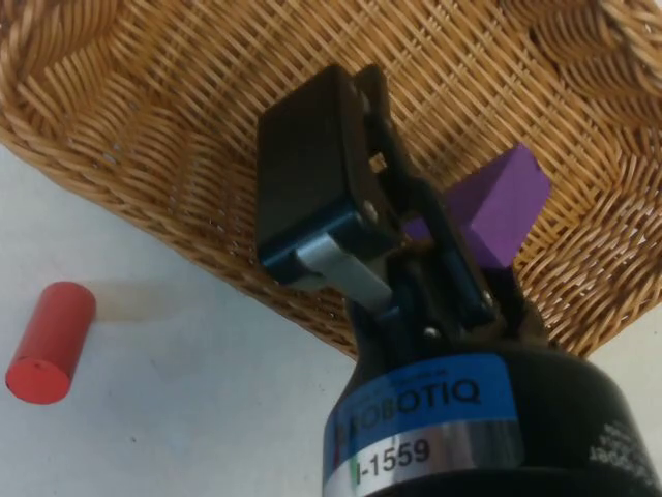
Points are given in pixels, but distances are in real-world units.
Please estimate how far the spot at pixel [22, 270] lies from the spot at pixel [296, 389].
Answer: 6.8 in.
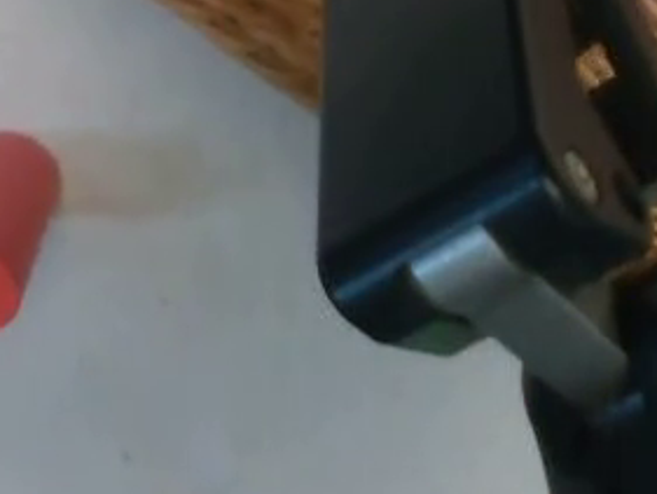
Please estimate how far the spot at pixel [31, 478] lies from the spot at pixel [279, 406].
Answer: 3.6 in.
